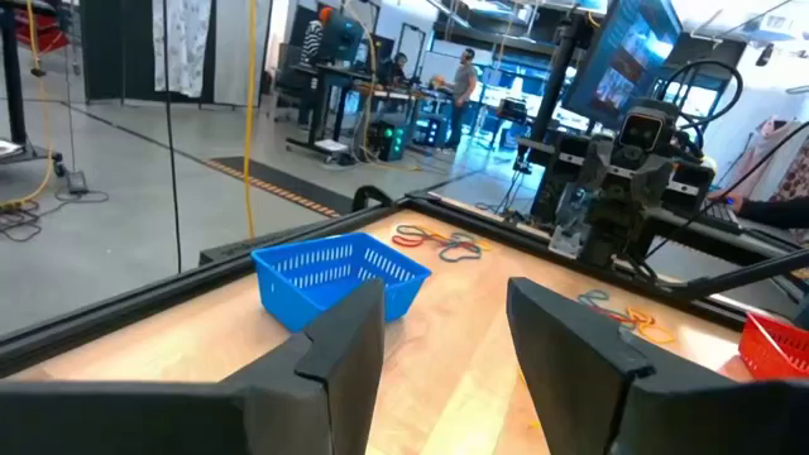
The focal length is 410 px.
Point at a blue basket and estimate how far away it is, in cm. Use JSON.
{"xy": [312, 271], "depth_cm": 44.6}
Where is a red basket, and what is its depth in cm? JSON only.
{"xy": [774, 346], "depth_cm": 47.5}
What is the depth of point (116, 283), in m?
1.731
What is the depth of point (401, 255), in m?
0.455
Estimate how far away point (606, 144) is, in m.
0.521
